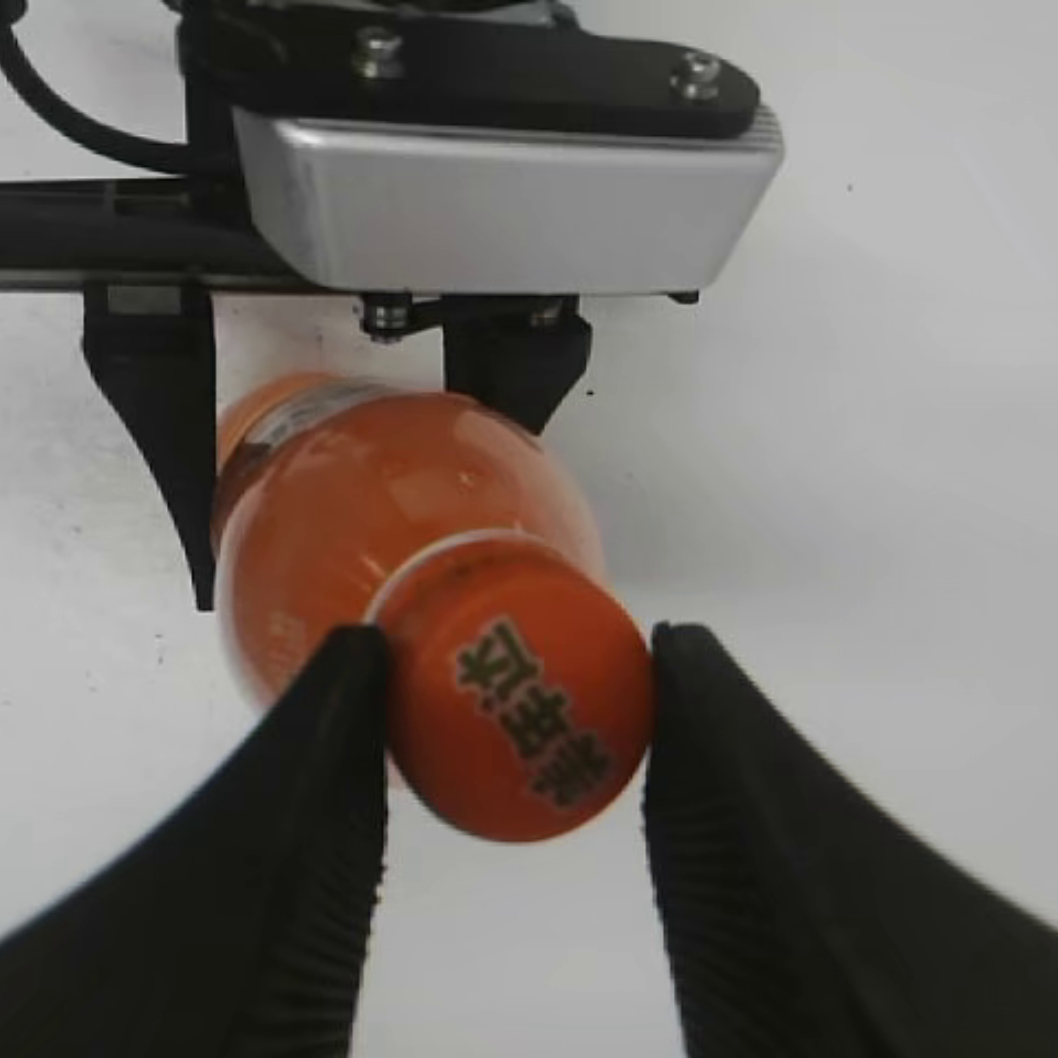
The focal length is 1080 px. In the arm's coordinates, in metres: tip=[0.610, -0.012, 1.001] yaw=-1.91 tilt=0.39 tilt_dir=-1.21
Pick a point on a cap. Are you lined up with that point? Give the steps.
Cap: pixel (523, 710)
Spot straight below the gripper: (521, 716)
Offset right in the image ≈ -0.004 m
Offset up in the image ≈ 0.006 m
Image right, in the arm's axes = (cos(yaw), sin(yaw)) = (cos(-1.91), sin(-1.91)) = (-0.333, -0.943)
Image up, in the arm's axes = (-sin(yaw), cos(yaw)) = (0.943, -0.333)
Move = offset right * image right + offset up * image up = -0.004 * (-0.333, -0.943) + 0.006 * (0.943, -0.333) = (0.007, 0.002) m
Goal = tip + move = (0.610, -0.012) + (0.007, 0.002) = (0.617, -0.010) m
Length of the move = sqrt(0.007^2 + 0.002^2) = 0.007 m
Lined up (within 0.02 m)? 0.007 < 0.02, so yes
